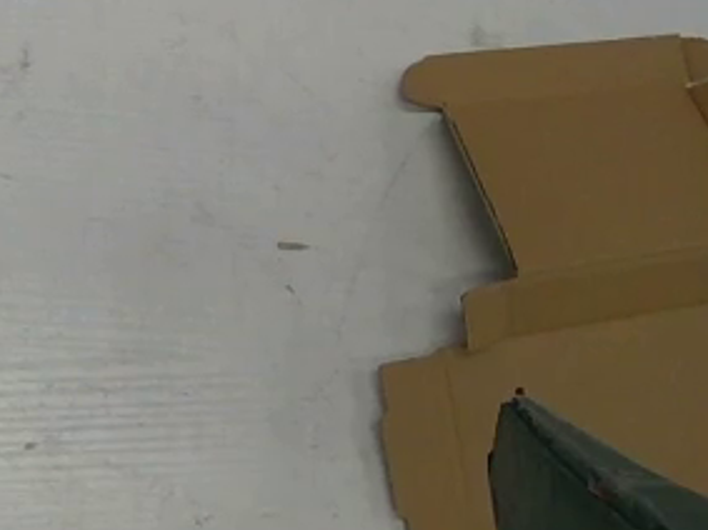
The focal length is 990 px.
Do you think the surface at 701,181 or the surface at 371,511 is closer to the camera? The surface at 371,511.
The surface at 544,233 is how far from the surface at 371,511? About 12.5 cm.
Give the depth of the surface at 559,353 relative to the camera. About 39.3 cm.
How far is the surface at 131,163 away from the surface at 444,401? About 14.8 cm.
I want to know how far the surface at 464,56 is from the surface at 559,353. About 13.1 cm.
